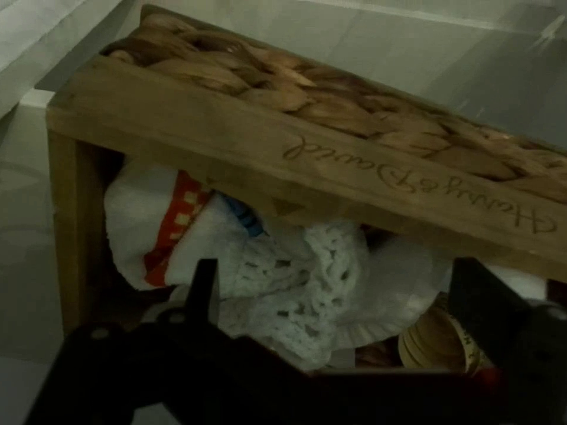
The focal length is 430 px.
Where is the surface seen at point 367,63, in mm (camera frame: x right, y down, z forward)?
(106, -189, 558)

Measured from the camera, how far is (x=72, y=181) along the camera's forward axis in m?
0.168

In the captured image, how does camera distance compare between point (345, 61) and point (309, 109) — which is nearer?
point (309, 109)

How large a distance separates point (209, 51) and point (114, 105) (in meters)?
0.074

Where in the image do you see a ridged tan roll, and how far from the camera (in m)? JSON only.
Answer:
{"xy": [427, 342], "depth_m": 0.329}

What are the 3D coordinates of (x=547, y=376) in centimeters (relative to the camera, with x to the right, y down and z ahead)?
(5.2, 3.2, 8.8)

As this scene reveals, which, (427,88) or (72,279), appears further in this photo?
(427,88)

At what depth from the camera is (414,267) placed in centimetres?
25.5

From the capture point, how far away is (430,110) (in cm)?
25.3

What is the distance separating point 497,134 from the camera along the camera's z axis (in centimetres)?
26.1

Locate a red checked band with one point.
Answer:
(176, 224)

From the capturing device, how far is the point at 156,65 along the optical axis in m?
0.186

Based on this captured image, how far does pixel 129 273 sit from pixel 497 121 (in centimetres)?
53.7

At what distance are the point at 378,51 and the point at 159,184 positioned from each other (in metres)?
0.425

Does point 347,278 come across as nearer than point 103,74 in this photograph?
No

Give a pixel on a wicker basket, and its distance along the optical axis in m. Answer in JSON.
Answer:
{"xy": [342, 107], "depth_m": 0.212}

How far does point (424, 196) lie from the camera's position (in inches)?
7.30

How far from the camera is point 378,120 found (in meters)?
0.217

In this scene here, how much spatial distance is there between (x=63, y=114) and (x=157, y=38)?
7.7cm

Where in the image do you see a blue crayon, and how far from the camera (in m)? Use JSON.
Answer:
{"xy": [243, 215], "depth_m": 0.220}

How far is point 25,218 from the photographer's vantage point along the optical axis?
14.30 inches

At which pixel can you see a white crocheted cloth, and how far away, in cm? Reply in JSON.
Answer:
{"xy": [333, 260], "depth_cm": 20.3}
